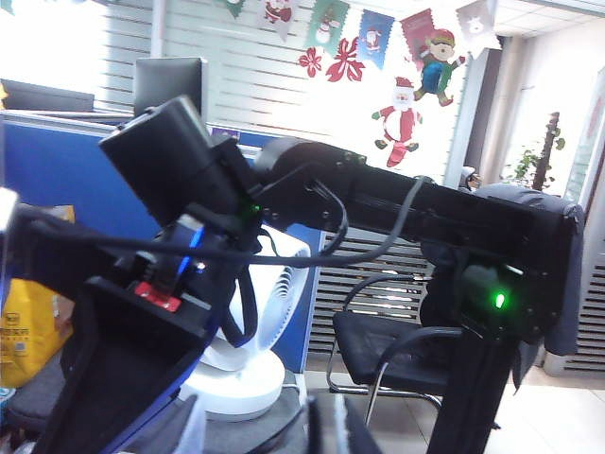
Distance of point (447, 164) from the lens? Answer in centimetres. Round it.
204cm.
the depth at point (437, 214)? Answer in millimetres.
326mm.
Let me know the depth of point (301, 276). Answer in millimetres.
700mm.
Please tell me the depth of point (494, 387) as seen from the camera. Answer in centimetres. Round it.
41cm.
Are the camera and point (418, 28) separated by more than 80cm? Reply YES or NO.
YES.
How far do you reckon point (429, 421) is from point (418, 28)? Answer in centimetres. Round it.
174cm.
